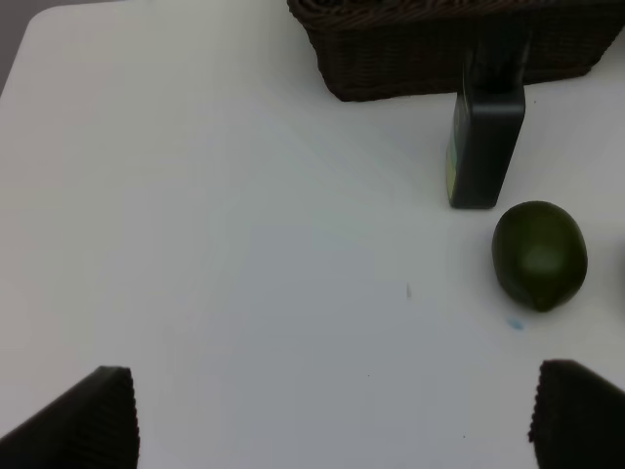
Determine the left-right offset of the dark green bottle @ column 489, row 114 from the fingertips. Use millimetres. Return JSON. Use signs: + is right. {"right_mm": 104}
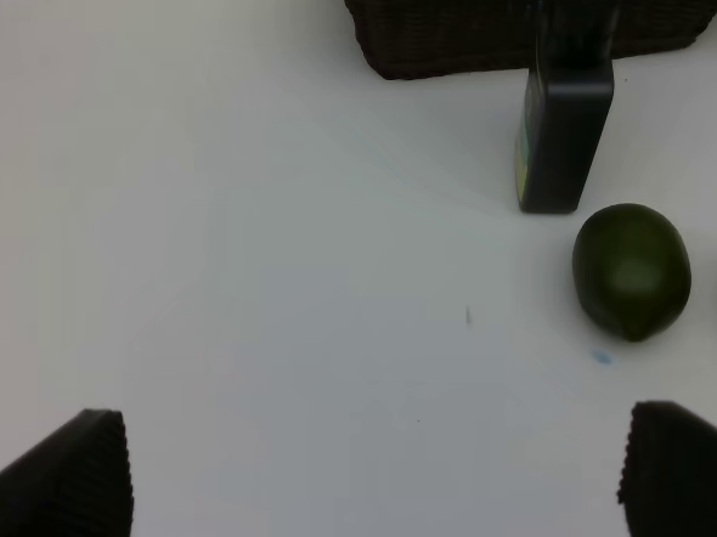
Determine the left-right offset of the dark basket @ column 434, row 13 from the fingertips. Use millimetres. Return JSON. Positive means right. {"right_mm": 48}
